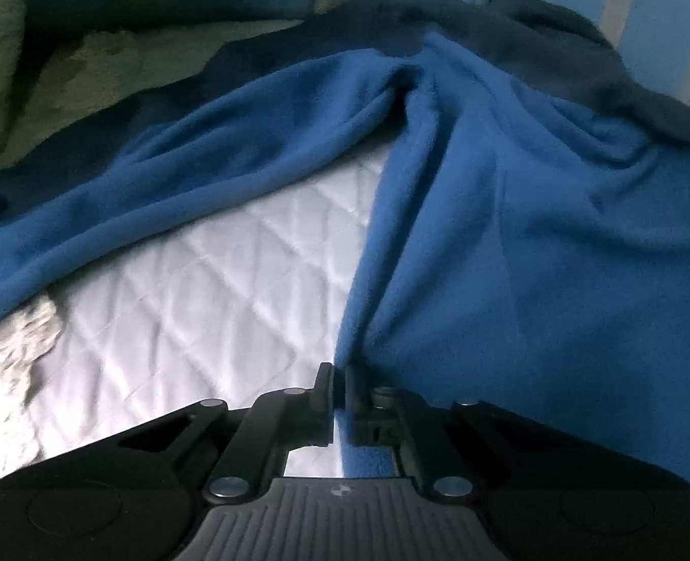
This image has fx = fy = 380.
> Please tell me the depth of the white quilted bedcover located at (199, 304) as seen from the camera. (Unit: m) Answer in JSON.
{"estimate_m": 0.213}
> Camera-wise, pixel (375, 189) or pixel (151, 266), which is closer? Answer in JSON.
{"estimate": "pixel (151, 266)"}
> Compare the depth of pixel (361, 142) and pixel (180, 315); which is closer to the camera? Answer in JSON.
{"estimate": "pixel (180, 315)"}
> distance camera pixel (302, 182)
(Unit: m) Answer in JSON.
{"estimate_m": 0.266}
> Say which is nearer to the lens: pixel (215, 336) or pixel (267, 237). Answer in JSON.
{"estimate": "pixel (215, 336)"}
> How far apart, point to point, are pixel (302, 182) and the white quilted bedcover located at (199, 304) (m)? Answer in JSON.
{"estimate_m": 0.114}
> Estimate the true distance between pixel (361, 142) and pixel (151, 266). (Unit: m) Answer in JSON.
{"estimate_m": 0.185}
